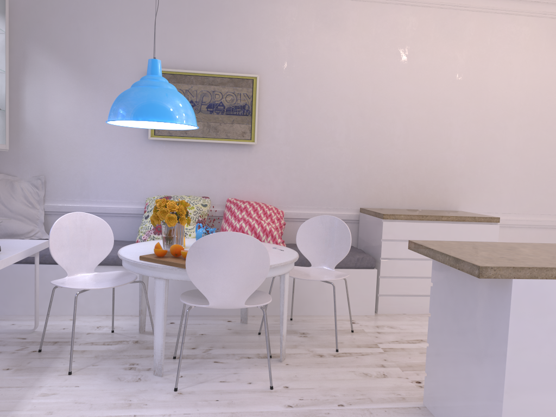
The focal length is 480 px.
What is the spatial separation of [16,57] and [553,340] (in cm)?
444

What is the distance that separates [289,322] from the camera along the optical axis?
3.72 meters

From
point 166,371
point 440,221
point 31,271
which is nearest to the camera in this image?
point 166,371

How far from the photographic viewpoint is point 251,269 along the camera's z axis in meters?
2.49

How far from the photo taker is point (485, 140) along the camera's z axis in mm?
4779

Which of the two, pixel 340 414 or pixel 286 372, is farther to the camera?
pixel 286 372

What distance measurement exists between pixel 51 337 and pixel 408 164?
340 centimetres

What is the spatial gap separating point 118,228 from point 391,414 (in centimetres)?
299

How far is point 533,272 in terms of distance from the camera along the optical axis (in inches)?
69.8

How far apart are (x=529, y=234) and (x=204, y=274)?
3.83 meters

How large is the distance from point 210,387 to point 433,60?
367cm

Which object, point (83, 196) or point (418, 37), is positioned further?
point (418, 37)

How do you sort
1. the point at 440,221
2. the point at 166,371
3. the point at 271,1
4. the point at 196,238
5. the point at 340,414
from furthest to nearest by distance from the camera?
the point at 271,1 > the point at 440,221 > the point at 196,238 > the point at 166,371 > the point at 340,414

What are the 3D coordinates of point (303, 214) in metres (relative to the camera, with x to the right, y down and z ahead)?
(0.24, 0.05, 4.58)

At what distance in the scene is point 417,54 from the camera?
15.2ft

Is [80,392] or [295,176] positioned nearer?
[80,392]

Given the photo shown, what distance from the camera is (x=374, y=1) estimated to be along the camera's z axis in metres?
4.52

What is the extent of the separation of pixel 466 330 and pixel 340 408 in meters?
0.75

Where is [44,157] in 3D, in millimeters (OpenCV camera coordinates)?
(-2065, -449, 4263)

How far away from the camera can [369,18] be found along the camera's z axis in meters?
4.53

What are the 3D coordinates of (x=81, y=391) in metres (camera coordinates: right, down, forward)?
(-1.00, 0.93, 2.45)

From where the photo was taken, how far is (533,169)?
4.87 m

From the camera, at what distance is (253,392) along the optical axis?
2.51 metres
